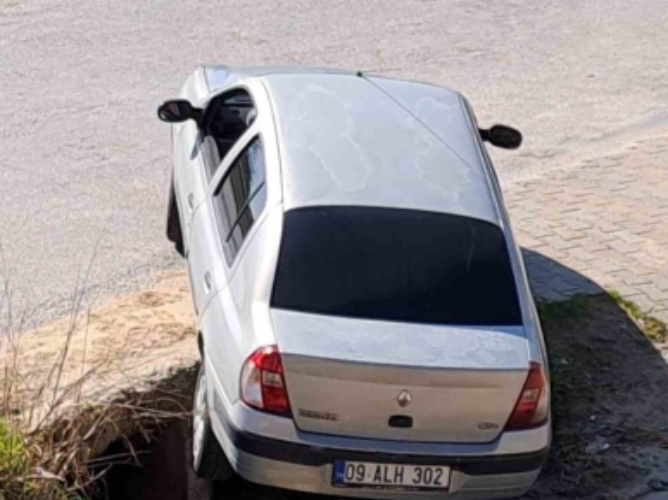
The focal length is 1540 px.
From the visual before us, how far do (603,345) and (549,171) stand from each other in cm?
248

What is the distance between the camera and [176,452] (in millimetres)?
8397

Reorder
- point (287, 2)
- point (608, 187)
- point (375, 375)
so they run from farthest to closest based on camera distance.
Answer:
point (287, 2), point (608, 187), point (375, 375)

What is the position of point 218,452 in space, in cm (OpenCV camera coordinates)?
(-56, 98, 753)

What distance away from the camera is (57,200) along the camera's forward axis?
10354mm

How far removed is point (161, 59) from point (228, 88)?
4.05 metres

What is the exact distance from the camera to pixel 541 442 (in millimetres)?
7071

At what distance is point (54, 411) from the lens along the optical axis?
7444mm

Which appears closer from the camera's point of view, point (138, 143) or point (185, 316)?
point (185, 316)

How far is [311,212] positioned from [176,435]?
5.61 ft

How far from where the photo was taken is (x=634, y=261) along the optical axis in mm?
9880

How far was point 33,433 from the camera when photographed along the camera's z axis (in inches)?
283

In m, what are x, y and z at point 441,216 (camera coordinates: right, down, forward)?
(0.52, -0.16, 7.45)

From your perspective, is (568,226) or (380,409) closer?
(380,409)

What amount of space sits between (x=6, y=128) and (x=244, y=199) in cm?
418

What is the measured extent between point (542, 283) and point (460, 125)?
158 centimetres

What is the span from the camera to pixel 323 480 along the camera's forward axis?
6897 mm

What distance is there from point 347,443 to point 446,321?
2.44 ft

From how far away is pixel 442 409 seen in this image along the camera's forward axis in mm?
6855

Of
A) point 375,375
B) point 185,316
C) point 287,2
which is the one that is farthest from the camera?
point 287,2

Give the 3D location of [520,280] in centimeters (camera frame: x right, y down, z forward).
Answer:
(90, 15, 742)

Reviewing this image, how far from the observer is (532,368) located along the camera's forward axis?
6.98m
